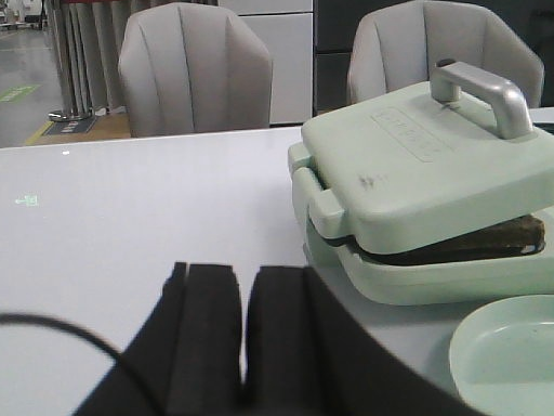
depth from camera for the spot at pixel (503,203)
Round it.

About 37 centimetres

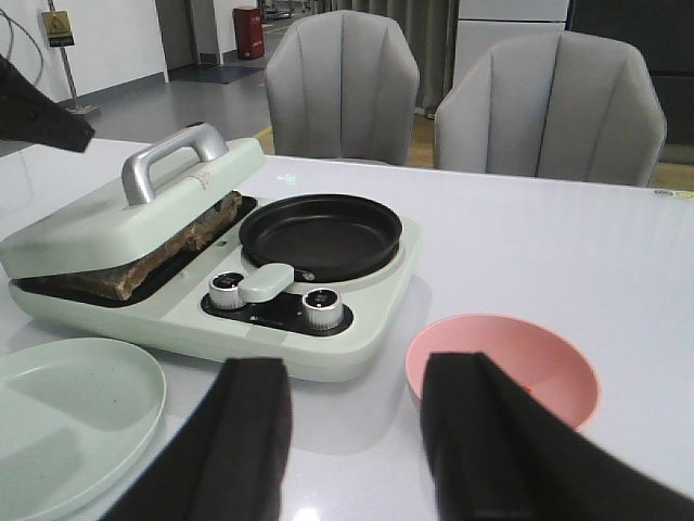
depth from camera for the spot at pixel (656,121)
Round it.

About 107 centimetres

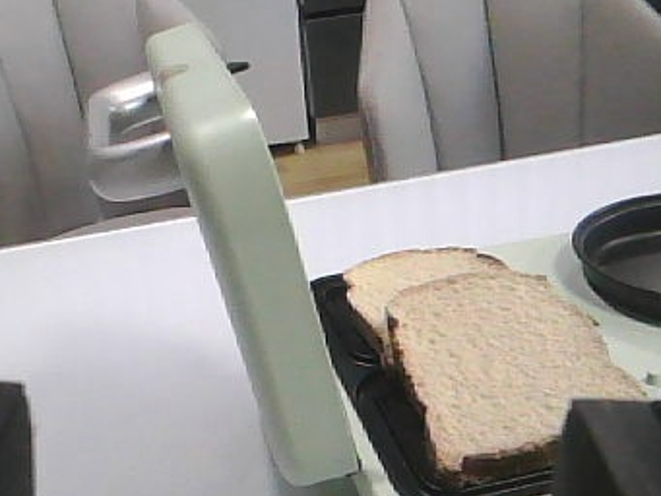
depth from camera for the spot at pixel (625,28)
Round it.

About 138 centimetres

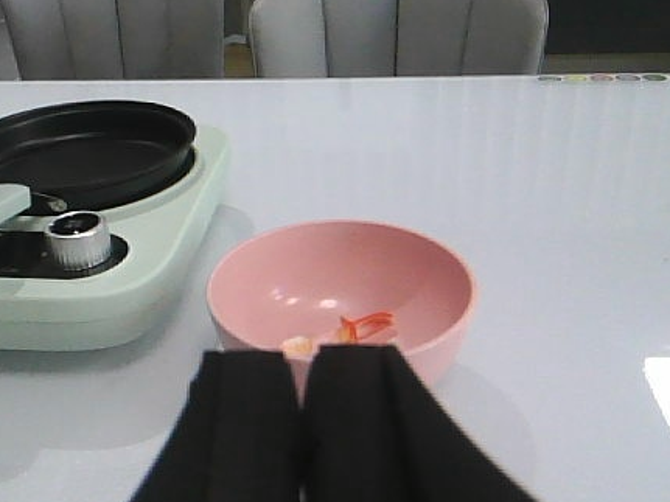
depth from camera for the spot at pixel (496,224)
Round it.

About 56 centimetres

